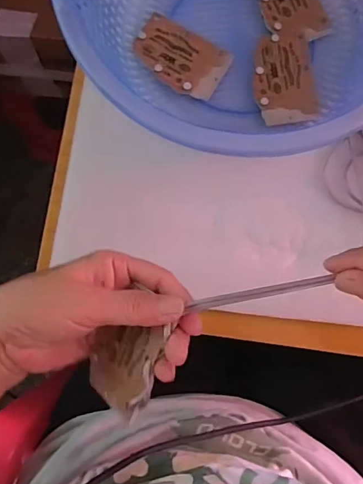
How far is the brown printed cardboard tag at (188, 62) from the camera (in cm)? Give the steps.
Edge pixels: (138, 33), (220, 82)
True size: about 9.3 cm
Size in pixels = sqrt((220 - 138)^2 + (82 - 33)^2) = 96 px
Focal length: about 440 px
Depth = focal length * true size / size in pixels = 440 * 9.3 / 96 = 42.6 cm
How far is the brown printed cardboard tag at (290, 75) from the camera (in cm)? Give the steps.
Edge pixels: (284, 35), (284, 125)
True size: about 8.7 cm
Size in pixels = 125 - 35 = 90 px
Depth = focal length * true size / size in pixels = 440 * 8.7 / 90 = 42.5 cm
